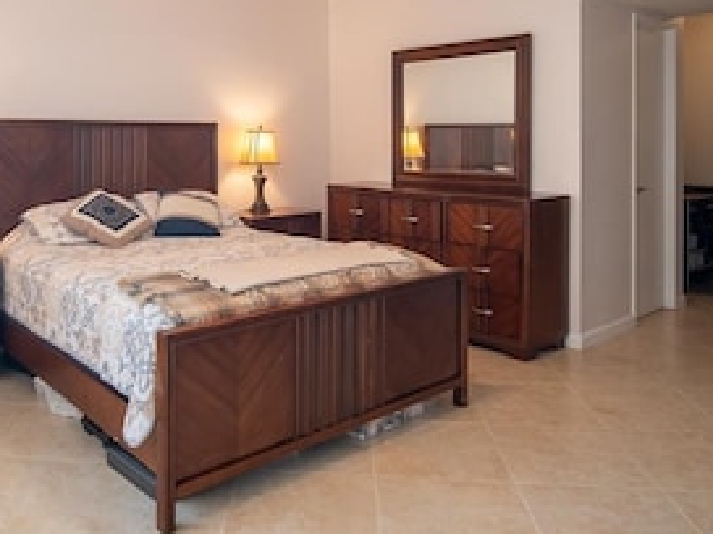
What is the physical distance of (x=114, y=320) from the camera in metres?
2.74

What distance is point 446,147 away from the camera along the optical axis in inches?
204

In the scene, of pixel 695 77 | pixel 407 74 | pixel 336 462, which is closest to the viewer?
pixel 336 462

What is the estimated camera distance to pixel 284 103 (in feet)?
18.4

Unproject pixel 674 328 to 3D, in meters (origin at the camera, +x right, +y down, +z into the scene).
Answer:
(2.25, 0.38, 5.36)

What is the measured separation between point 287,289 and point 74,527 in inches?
45.9

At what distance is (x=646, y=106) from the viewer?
214 inches

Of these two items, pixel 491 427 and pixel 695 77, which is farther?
pixel 695 77

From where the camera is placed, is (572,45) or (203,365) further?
(572,45)

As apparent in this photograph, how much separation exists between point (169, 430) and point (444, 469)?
121 centimetres

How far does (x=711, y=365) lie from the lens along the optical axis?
178 inches

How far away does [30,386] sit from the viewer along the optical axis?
380cm

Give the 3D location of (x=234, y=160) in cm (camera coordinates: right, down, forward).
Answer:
(-99, -86, 534)

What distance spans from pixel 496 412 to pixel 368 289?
40.3 inches

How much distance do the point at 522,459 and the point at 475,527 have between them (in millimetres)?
612

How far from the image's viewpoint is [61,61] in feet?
13.9

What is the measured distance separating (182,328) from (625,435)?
2.15 metres

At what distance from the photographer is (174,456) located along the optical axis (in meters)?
2.51

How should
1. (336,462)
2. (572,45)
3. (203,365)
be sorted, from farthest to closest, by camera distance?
(572,45), (336,462), (203,365)

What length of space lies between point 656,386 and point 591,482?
53.3 inches

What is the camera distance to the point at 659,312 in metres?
5.81

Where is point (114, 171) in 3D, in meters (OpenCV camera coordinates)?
(-1.69, -0.67, 4.55)

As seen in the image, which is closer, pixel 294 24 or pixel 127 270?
pixel 127 270
